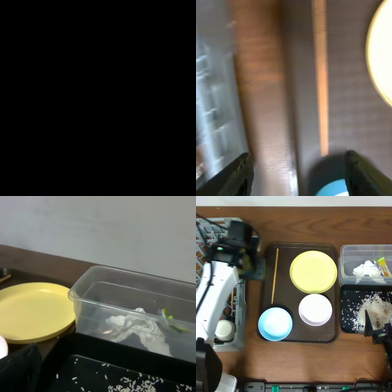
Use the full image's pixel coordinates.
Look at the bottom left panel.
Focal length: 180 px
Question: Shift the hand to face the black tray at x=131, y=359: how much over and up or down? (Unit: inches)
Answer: 0 in right and 5 in down should do it.

